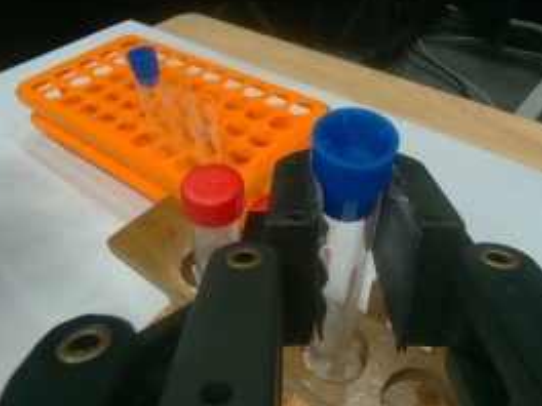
**Considering the location of the blue-capped tube @ (x=347, y=169), what displacement along the camera's left/right, up/down and forward/back would the blue cap @ (x=354, y=134) need to reach it? I need it in cm.**
left: 0.2; down: 0.6; back: 0.7

**Is the blue cap @ (x=354, y=134) slimmer than 3 centimeters? Return a boolean.**
True

